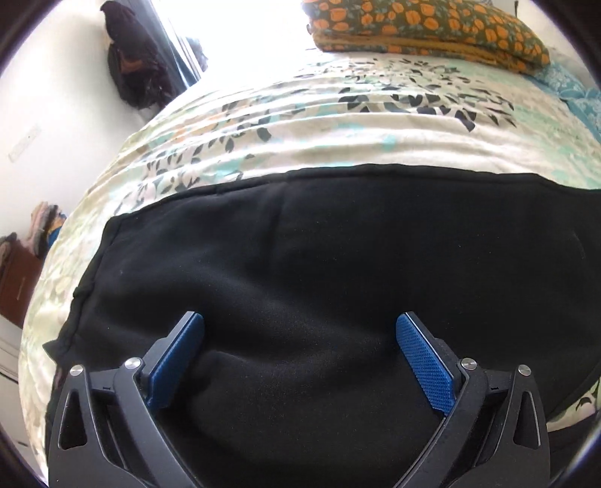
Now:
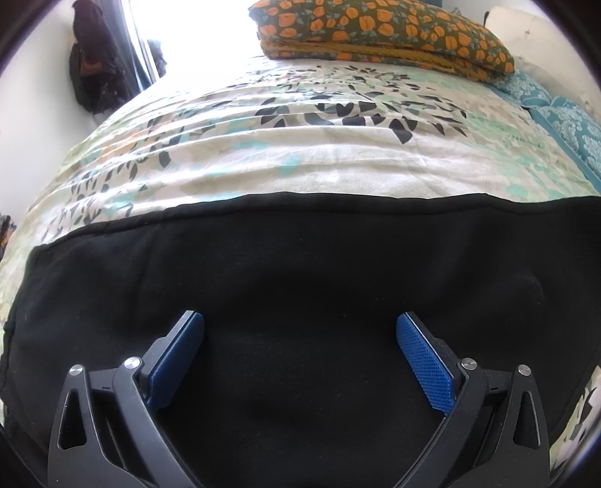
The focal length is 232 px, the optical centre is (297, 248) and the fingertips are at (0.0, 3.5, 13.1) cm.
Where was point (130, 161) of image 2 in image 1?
[223, 136]
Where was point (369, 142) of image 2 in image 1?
[444, 129]
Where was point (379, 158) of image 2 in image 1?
[456, 141]
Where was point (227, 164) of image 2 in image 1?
[334, 140]
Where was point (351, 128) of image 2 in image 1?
[428, 117]
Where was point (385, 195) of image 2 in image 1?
[466, 168]
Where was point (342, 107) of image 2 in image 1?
[413, 98]
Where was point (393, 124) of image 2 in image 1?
[457, 115]
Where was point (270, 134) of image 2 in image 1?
[363, 117]
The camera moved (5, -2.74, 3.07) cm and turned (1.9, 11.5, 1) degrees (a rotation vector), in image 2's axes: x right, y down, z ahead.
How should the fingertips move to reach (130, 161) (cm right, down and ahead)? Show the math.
In image 1: (223, 136)
Lens distortion: too large to triangulate
Estimated depth ≈ 21.7 cm
Right of the camera ≈ -20.7 cm
Down from the camera ≈ -10.8 cm
Offset = (right, down, depth) - fingertips = (-20.7, -10.8, 21.7) - (0.0, 3.5, 13.1) = (-20.7, -14.3, 8.6) cm
Would closing now pinch that exact spot? no
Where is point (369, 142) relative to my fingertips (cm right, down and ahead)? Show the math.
In image 1: (444, 129)
Lens distortion: too large to triangulate
Estimated depth ≈ 19.5 cm
Right of the camera ≈ 6.8 cm
Down from the camera ≈ -10.0 cm
Offset = (right, down, depth) - fingertips = (6.8, -10.0, 19.5) - (0.0, 3.5, 13.1) = (6.8, -13.5, 6.4) cm
Would closing now pinch that exact spot? no
